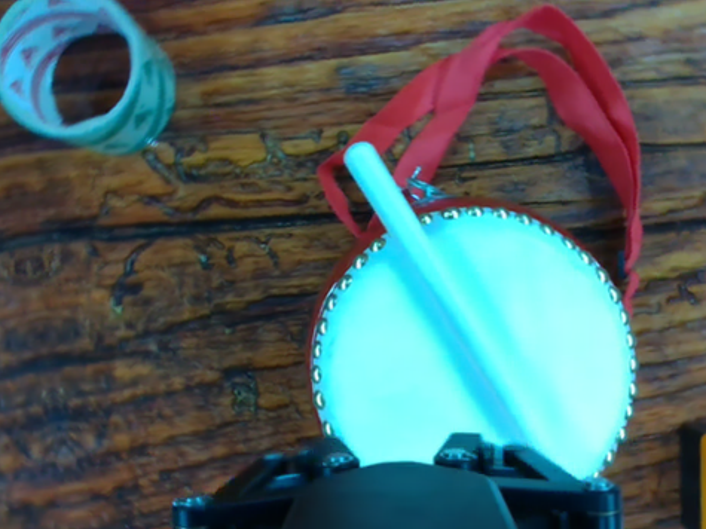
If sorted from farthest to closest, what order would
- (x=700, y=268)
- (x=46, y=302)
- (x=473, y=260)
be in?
(x=46, y=302) → (x=700, y=268) → (x=473, y=260)

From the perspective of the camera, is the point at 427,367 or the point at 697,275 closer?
the point at 427,367

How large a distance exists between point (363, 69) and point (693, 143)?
0.226 metres

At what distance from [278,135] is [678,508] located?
367mm

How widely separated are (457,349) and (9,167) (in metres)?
0.326

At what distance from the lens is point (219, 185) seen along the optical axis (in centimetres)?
45.7

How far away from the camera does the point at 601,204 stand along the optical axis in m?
0.440

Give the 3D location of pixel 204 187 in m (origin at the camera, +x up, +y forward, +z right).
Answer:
(0.051, 0.458, -0.099)

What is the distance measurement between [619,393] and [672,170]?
0.602 ft

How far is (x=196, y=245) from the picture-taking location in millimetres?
458

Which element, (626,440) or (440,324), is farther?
(626,440)

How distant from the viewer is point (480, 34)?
42.8 cm

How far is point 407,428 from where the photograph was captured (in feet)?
1.120

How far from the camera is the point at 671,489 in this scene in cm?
43.7

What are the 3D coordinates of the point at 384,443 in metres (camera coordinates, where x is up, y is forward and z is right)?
(-0.092, 0.343, 0.016)

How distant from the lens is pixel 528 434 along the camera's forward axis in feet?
1.080

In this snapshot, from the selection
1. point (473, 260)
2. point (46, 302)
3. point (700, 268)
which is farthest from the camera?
point (46, 302)

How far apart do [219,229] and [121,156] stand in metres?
0.080

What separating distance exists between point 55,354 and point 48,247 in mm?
71

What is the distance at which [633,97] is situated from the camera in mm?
439

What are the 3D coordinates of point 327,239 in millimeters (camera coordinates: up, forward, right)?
(16, 453, -17)

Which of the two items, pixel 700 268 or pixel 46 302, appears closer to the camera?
pixel 700 268

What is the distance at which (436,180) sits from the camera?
1.470ft
